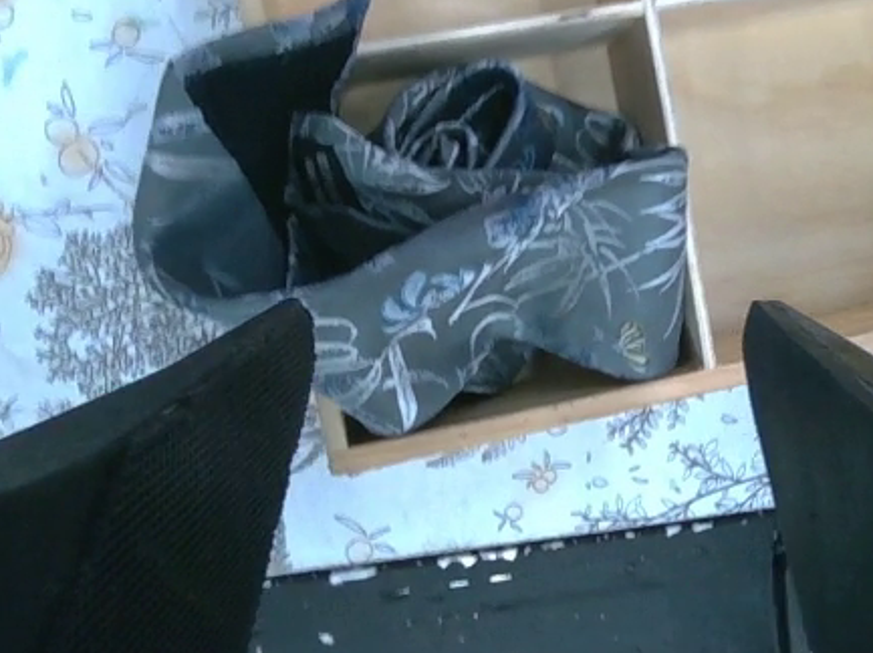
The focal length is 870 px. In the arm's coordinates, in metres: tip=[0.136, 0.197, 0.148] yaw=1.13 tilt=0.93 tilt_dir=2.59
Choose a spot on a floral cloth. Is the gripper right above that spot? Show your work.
Floral cloth: pixel (472, 232)
Spot straight below the gripper: (492, 305)
Error right in the image: about -0.006 m
Error up in the image: about 0.017 m
Image right, in the arm's axes = (cos(yaw), sin(yaw)) = (cos(1.13), sin(1.13)) = (0.427, 0.904)
Image up, in the arm's axes = (-sin(yaw), cos(yaw)) = (-0.904, 0.427)
Move = error right * image right + error up * image up = -0.006 * (0.427, 0.904) + 0.017 * (-0.904, 0.427) = (-0.018, 0.002) m
Goal = tip + move = (0.136, 0.197) + (-0.018, 0.002) = (0.118, 0.199) m
Length of the move = sqrt((-0.018)^2 + 0.002^2) = 0.018 m
Lined up (within 0.02 m)? 0.018 < 0.02, so yes
